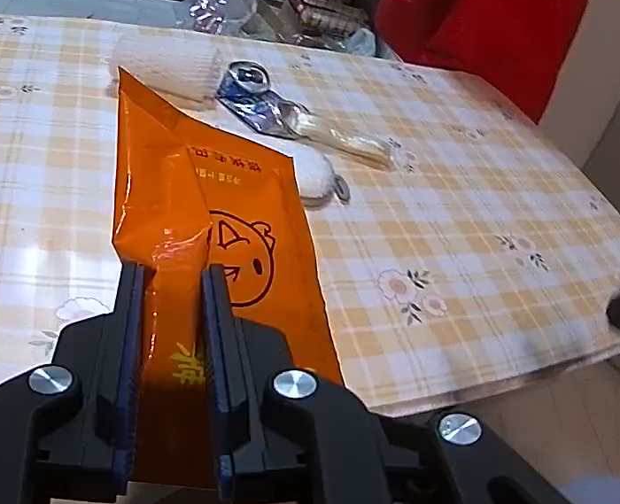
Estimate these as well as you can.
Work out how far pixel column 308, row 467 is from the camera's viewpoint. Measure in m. 0.073 meters
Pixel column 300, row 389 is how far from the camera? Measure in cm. 8.4 centimeters
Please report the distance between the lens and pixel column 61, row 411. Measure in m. 0.074 meters
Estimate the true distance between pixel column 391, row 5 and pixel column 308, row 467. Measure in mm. 1224 millimeters
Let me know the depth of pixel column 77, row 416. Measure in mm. 75 millimeters
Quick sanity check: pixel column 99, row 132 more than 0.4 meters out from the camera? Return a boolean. True
